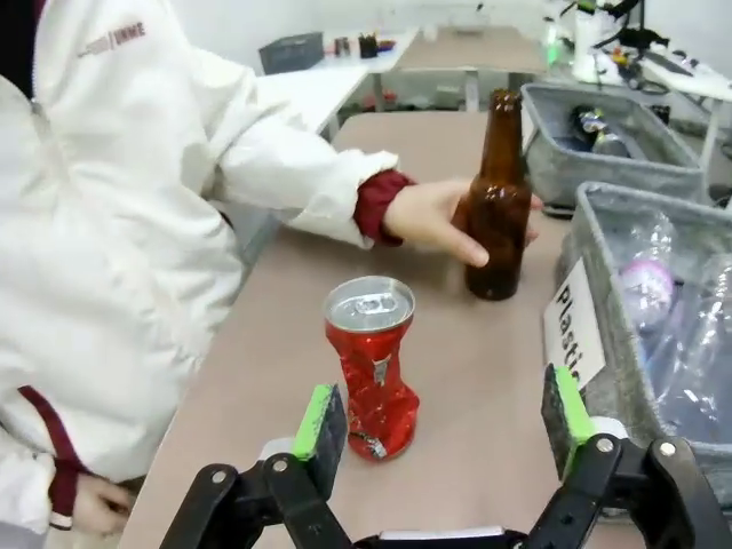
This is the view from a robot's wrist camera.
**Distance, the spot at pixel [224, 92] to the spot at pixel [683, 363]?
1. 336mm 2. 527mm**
2.

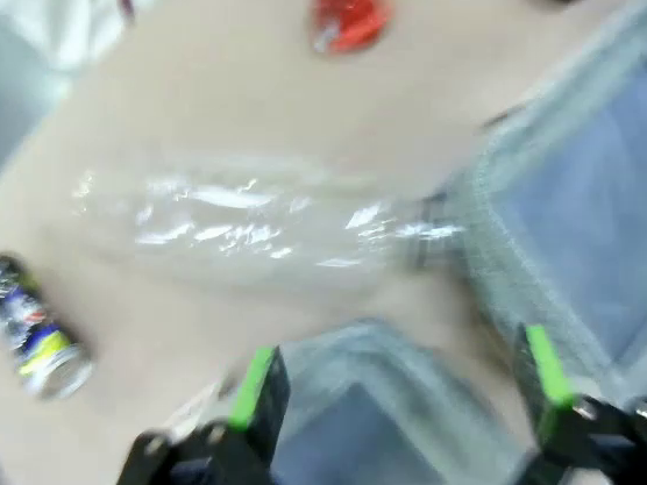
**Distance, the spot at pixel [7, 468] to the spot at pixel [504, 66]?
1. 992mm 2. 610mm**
2.

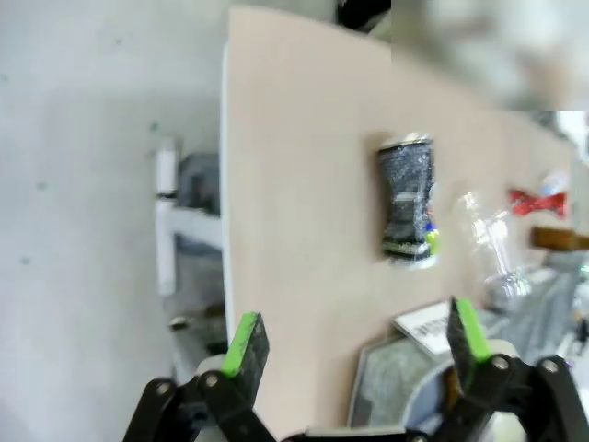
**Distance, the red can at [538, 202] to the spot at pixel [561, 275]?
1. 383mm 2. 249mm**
2.

